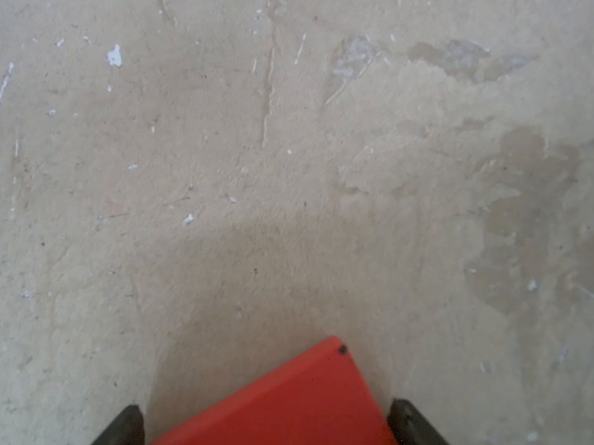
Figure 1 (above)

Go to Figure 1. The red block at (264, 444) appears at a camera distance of 3.3 inches.
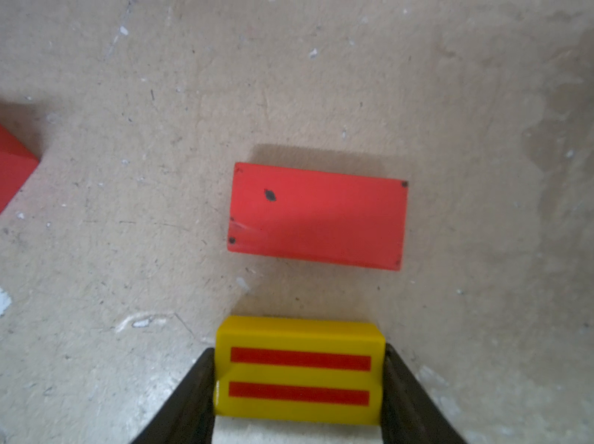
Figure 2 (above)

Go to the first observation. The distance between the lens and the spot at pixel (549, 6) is 5.3 inches.
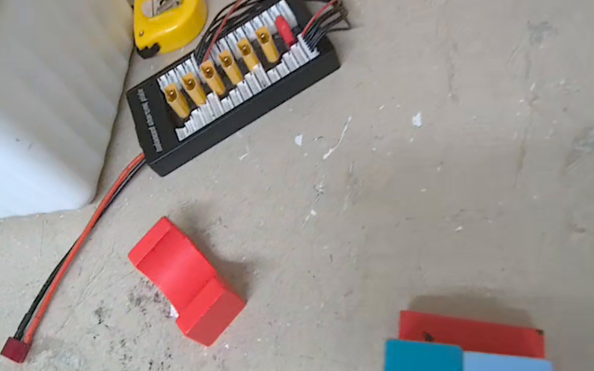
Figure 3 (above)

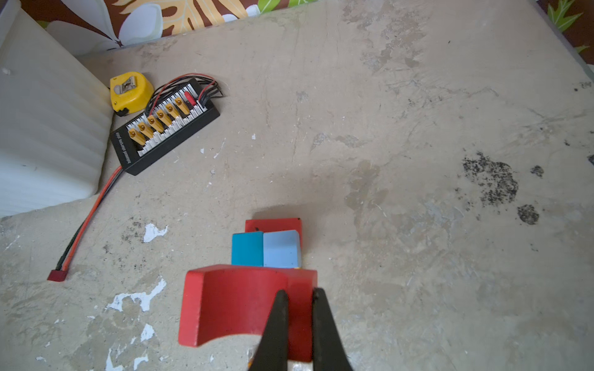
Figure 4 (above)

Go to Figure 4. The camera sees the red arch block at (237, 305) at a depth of 4.0 inches.
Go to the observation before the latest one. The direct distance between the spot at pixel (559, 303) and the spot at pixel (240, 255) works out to 6.4 inches.
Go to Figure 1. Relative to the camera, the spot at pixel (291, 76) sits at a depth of 4.9 inches.
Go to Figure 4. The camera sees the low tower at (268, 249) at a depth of 7.2 inches.
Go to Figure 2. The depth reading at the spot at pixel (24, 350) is 3.9 inches.
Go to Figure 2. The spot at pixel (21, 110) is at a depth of 4.0 inches.
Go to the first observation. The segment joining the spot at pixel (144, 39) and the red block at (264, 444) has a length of 5.2 inches.
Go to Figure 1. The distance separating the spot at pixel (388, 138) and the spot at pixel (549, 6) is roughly 3.1 inches.
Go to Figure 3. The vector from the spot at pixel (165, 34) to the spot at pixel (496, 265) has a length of 10.4 inches.
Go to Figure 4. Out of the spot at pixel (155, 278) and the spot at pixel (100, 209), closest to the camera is the spot at pixel (155, 278).
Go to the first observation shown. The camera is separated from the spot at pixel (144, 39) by 5.0 inches.
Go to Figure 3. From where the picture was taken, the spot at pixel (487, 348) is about 8.9 inches away.
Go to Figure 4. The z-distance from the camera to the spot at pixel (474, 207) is 8.5 inches.
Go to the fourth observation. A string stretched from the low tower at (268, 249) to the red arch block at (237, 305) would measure 3.3 inches.
